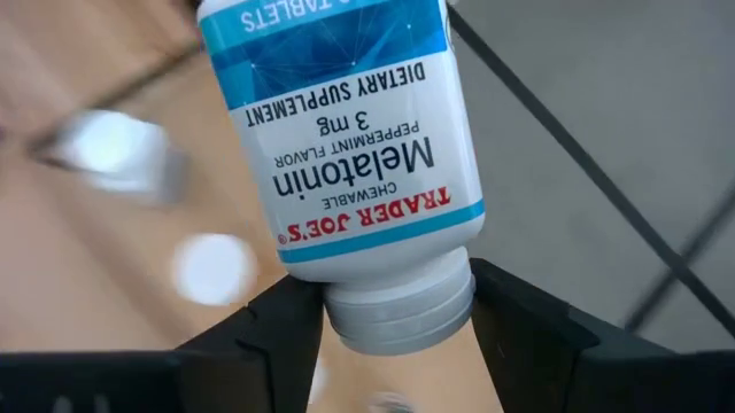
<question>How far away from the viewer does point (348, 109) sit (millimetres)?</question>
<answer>approximately 73 mm</answer>
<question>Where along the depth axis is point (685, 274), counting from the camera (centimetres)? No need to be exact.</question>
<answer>approximately 157 cm</answer>
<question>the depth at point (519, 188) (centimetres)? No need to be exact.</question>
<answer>approximately 150 cm</answer>
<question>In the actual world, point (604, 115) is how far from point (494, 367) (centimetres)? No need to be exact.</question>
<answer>approximately 194 cm</answer>
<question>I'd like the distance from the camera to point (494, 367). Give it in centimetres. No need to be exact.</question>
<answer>approximately 9 cm</answer>
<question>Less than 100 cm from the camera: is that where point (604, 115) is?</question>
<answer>no</answer>
